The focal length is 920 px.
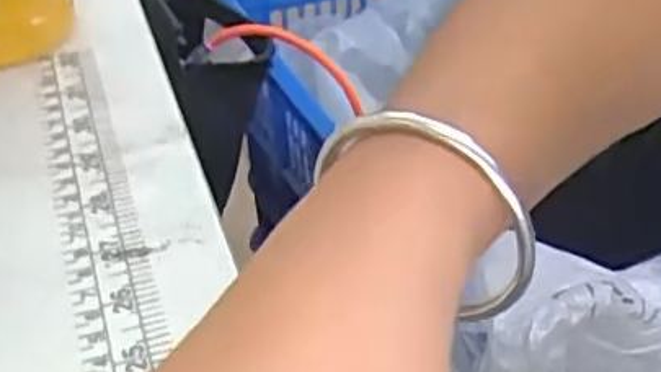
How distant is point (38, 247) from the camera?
1.060ft

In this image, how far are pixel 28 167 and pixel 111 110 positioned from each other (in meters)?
0.043

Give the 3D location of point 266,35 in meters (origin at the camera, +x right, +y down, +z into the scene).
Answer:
(-0.035, -0.086, 0.539)

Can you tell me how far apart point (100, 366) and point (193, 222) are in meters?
0.065

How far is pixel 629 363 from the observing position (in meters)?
0.444

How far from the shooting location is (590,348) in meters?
0.447

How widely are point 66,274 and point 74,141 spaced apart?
0.245 feet

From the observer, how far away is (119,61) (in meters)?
0.412

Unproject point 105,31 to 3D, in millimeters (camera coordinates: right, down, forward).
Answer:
(-100, -69, 430)

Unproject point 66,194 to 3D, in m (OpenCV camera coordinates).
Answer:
(-0.094, 0.004, 0.343)

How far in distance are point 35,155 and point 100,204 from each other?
0.134 feet

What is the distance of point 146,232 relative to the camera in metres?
0.324

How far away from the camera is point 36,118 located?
381mm

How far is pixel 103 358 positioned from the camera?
0.924 ft

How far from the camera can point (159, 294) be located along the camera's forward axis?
0.989ft

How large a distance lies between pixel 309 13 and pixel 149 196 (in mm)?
556

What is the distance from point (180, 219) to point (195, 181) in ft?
0.072

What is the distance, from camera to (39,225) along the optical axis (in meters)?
0.331
